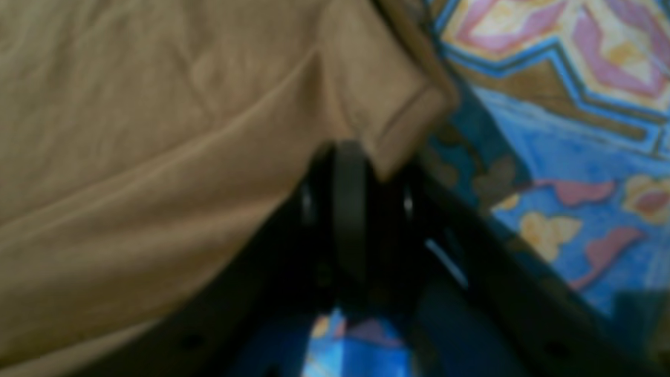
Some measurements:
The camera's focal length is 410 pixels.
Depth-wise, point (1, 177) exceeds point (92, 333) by 1.0 inches.
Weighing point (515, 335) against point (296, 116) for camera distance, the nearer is point (515, 335).
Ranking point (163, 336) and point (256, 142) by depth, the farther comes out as point (256, 142).
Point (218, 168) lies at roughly 5.4 inches from the camera.
